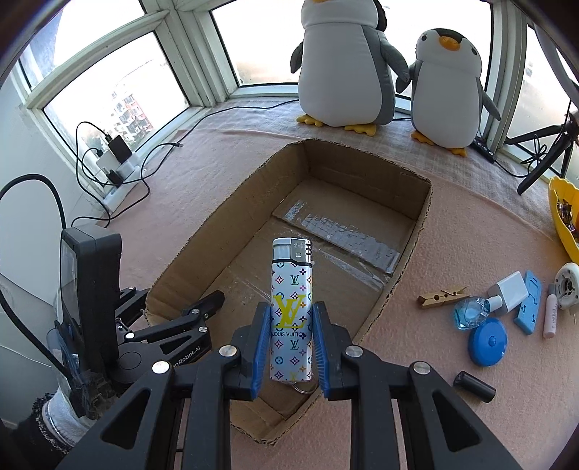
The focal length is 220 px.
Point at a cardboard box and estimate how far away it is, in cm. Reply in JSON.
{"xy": [360, 208], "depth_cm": 24.5}
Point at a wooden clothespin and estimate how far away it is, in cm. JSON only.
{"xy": [445, 296], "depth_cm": 17.5}
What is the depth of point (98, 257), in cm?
8.1
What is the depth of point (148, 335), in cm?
13.3
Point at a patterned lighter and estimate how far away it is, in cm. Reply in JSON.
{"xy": [290, 359], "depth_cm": 10.7}
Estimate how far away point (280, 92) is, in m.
0.45
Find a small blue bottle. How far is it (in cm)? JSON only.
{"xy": [471, 310], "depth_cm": 15.3}
